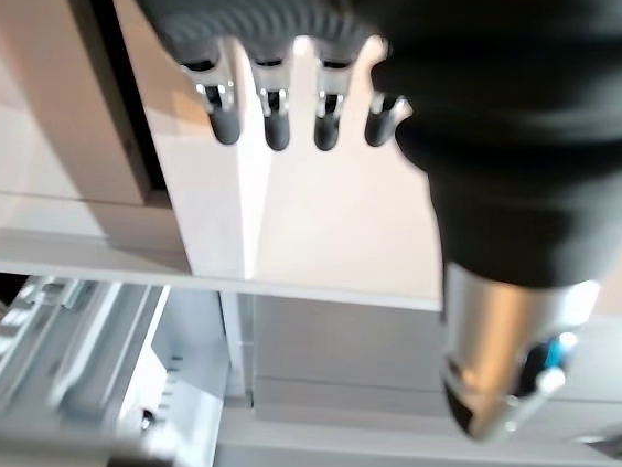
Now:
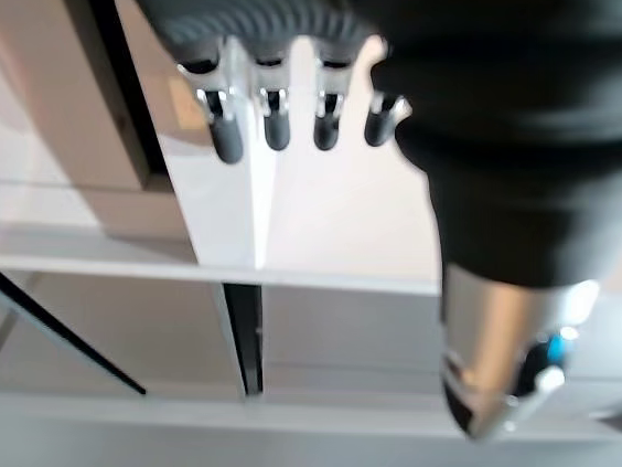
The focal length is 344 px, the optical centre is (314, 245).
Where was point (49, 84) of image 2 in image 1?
[63, 107]
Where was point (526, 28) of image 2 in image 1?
on the gripper
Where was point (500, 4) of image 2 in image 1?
on the gripper
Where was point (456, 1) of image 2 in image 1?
on the gripper
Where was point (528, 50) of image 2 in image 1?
on the gripper
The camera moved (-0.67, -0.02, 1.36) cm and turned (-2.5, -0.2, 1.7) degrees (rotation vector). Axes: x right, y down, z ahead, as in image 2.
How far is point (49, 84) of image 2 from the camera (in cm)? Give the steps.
Same point in image 1: (63, 107)
Lens distortion: small
Without the rotation = (63, 107) rotated by (2.5, 0.2, -1.7) degrees = (56, 97)
Parallax in y = 97 - 84 = 13 px
Pixels from centre = 97 - 245 = -148 px
Depth = (focal length * move down - pixels from centre * move ahead) / parallax = (344 * (-0.02) - (-148) * 1.36) / 13 = (-6.88 - (-201.28)) / 13 = 194.4 / 13 = 15.0 cm
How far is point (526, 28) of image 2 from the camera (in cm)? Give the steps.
Same point in image 1: it moves with the camera, so can't triangulate
Estimated depth ≈ 4.3 cm
